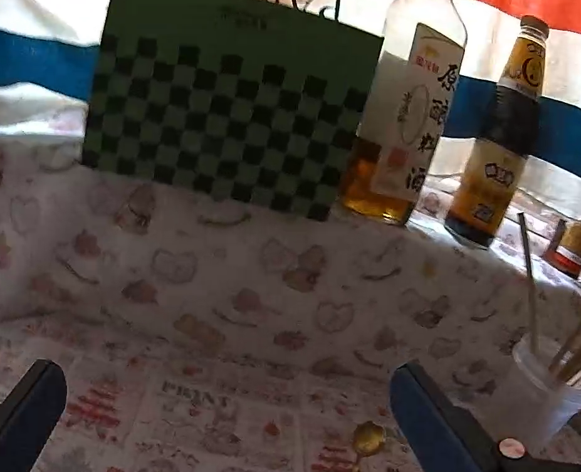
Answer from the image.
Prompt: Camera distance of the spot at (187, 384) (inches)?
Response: about 10.7 in

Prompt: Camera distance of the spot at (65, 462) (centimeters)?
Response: about 16.8 cm

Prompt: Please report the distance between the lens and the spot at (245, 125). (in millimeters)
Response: about 230 mm

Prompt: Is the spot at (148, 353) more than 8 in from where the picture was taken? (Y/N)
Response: Y

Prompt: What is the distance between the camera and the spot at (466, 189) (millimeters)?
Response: about 353 mm

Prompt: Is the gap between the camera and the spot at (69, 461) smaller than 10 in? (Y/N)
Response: Y

